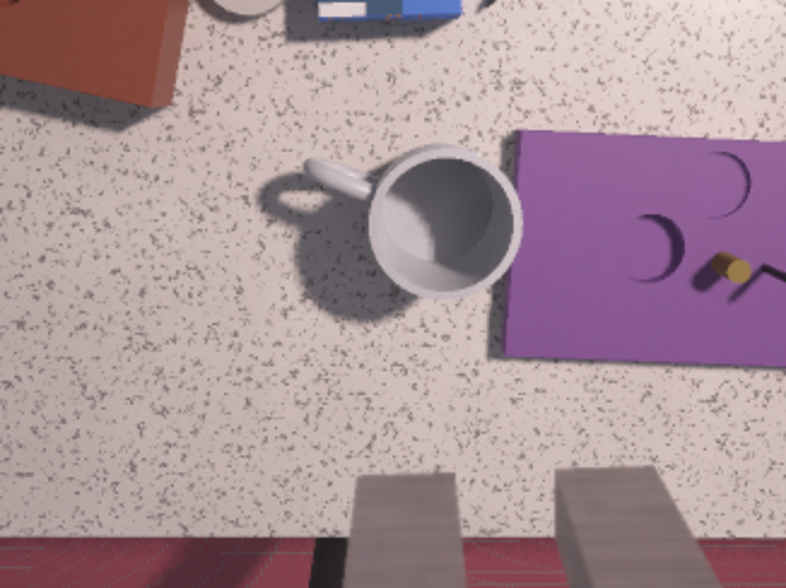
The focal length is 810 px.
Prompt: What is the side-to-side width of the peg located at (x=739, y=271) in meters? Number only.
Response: 0.013

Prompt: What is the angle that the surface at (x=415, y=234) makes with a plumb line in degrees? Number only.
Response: 90

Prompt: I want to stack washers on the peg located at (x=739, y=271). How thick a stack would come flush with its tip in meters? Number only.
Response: 0.022

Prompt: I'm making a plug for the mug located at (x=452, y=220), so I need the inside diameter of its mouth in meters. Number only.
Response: 0.065

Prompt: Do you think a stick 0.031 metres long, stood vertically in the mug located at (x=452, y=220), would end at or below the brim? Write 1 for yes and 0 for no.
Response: 1

